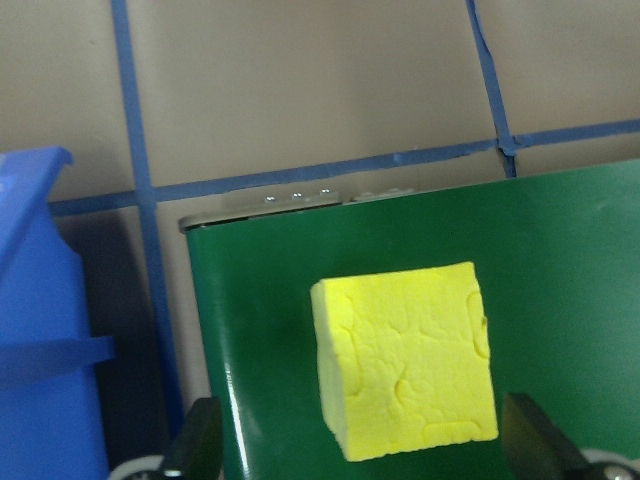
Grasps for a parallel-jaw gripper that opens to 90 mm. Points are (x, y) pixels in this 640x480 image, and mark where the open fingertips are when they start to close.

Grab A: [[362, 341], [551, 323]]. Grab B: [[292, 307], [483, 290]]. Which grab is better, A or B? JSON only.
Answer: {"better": "B", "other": "finger_hits_object"}

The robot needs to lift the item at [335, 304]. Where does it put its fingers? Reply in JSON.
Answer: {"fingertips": [[295, 363], [489, 338]]}

